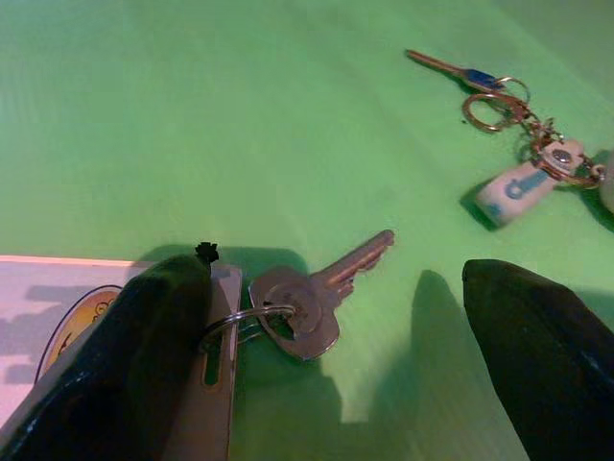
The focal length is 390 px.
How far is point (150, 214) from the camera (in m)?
0.119
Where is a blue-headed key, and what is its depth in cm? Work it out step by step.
Location: (481, 81)
Endpoints: (407, 51), (502, 90)
Size in the image = √((502 − 407)² + (90 − 51)²) = 103 px
Actual size ≈ 4.7 cm
Distance = focal length × actual size ÷ size in the image = 390 × 4.7 ÷ 103 = 17.8 cm
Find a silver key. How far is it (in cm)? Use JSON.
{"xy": [317, 293], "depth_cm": 11.0}
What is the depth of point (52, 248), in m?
0.108
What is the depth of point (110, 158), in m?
0.127
